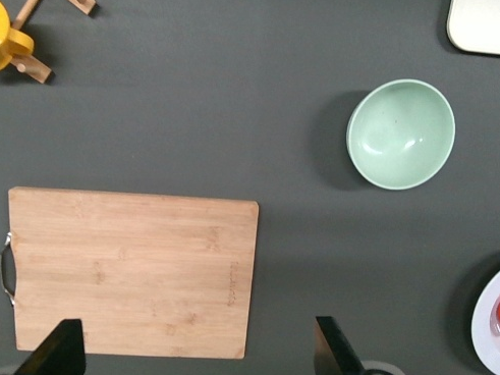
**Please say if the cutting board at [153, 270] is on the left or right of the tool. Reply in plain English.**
Left for the cutting board at [153, 270].

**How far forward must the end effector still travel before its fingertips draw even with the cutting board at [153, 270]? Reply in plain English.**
Roughly 37.6 cm ahead of the tips.

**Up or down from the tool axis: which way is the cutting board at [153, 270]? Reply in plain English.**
The gripper should go down.

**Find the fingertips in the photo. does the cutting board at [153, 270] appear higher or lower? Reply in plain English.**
The cutting board at [153, 270] is higher in the photo.

